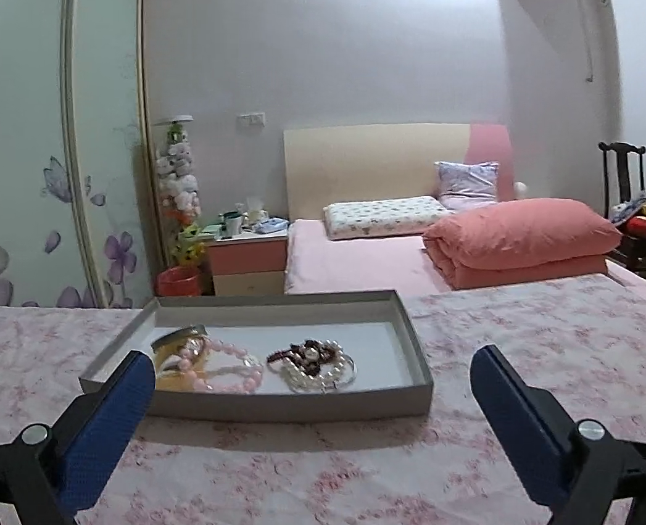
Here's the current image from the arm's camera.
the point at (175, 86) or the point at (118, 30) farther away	The point at (175, 86)
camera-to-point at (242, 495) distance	22.5 cm
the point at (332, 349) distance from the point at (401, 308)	10.0 cm
